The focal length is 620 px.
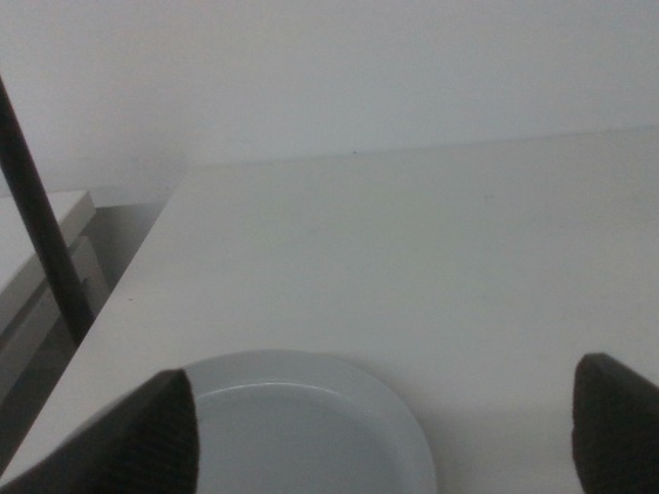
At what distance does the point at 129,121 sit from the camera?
24.53 inches

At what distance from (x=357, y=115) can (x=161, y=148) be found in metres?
0.199

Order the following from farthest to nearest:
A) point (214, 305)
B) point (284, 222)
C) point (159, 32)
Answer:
point (159, 32)
point (284, 222)
point (214, 305)

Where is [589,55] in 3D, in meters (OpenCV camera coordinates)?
(0.237, -0.175, 0.555)

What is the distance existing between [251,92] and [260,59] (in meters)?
0.033

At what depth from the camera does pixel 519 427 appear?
299 mm

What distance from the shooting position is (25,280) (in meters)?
0.508

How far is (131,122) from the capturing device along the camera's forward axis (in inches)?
24.56

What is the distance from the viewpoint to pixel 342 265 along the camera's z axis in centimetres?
45.6

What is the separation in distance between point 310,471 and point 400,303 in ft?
0.461

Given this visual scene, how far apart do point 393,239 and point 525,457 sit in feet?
0.735

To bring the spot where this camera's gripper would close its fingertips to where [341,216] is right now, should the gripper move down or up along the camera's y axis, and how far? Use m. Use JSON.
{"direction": "up", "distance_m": 0.055}

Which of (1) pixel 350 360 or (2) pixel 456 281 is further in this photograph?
(2) pixel 456 281

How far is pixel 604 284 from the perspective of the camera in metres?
0.388

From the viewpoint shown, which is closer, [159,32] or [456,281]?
[456,281]

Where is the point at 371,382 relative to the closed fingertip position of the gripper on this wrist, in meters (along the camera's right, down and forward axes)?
(0.009, 0.041, 0.203)

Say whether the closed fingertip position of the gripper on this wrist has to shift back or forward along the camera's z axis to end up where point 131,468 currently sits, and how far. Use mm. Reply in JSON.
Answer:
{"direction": "back", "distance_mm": 27}

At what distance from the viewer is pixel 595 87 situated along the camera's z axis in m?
0.569

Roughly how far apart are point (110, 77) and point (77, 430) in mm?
370

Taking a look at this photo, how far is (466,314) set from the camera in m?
0.383

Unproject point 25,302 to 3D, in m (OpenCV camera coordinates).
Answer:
(-0.235, 0.043, 0.505)

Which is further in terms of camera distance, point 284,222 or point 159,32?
point 159,32

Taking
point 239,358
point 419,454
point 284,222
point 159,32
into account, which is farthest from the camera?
point 159,32

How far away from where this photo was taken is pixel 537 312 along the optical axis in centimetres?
37.3

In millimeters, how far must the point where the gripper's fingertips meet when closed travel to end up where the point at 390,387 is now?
226

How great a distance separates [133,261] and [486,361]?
29.8 cm

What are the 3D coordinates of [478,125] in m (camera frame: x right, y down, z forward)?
(0.145, -0.119, 0.598)
